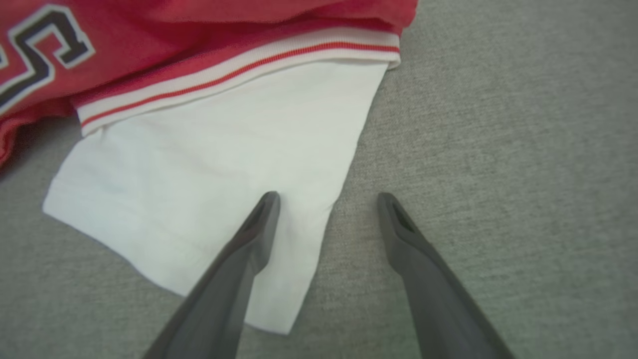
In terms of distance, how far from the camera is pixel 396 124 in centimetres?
10.7

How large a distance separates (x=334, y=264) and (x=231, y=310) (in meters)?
0.04

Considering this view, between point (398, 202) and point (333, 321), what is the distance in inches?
1.89

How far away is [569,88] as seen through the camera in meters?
0.10

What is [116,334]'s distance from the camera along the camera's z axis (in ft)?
0.31

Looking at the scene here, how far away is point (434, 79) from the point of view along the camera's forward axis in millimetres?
113

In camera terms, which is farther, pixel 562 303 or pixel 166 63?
pixel 166 63

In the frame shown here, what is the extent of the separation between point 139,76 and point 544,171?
0.622 feet

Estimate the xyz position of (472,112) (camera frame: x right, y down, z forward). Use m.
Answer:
(0.065, -0.028, 0.104)

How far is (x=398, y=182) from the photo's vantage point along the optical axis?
0.10 m

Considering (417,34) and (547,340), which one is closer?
(547,340)

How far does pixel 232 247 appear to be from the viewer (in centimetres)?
7.7

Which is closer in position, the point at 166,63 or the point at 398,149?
the point at 398,149

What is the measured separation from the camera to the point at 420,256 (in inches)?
2.92

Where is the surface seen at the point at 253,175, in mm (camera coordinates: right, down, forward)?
(-27, -1, 103)

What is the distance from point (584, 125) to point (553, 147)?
0.061 ft

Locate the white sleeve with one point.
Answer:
(225,174)

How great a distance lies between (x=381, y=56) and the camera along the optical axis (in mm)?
113
